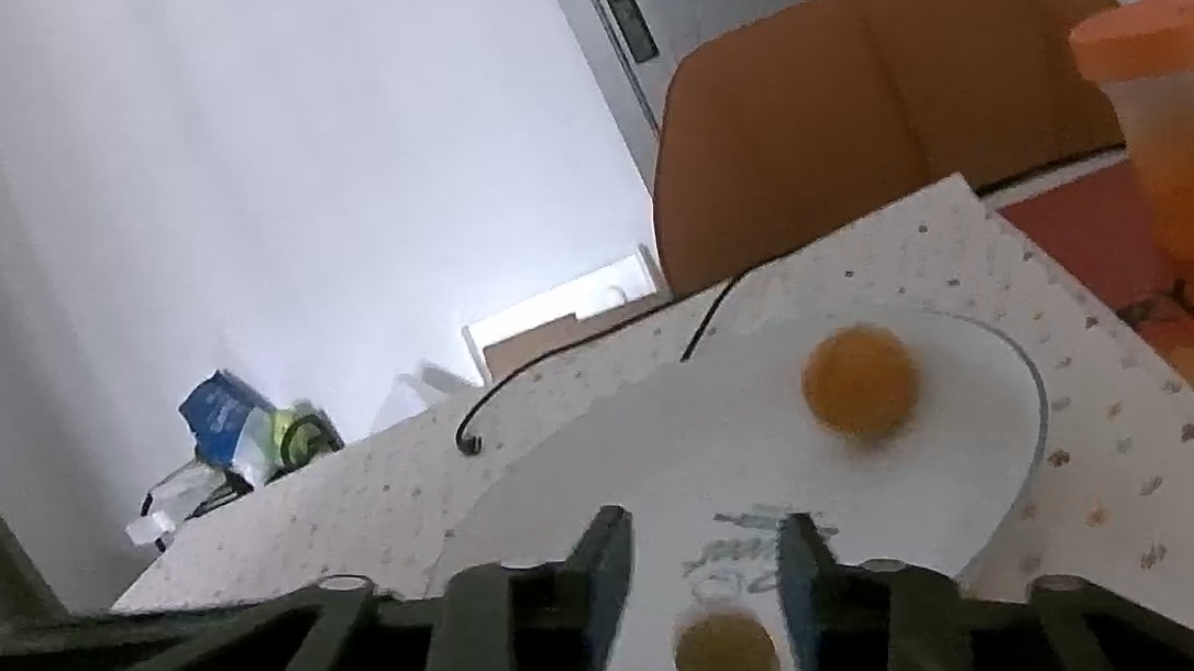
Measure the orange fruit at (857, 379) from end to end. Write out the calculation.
Real size ≈ 4.2 cm
Edge pixels: (820, 342), (904, 426)
Size in the image = √((904 − 820)² + (426 − 342)²) = 119 px
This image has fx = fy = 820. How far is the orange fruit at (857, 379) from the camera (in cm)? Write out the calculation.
Depth = focal length × real size / size in the image = 820 × 4.2 / 119 = 28.9 cm
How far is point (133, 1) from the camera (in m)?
1.558
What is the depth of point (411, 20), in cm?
159.3
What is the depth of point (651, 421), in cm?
32.5
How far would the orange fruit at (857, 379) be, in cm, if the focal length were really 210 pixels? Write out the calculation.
Depth = focal length × real size / size in the image = 210 × 4.2 / 119 = 7.4 cm
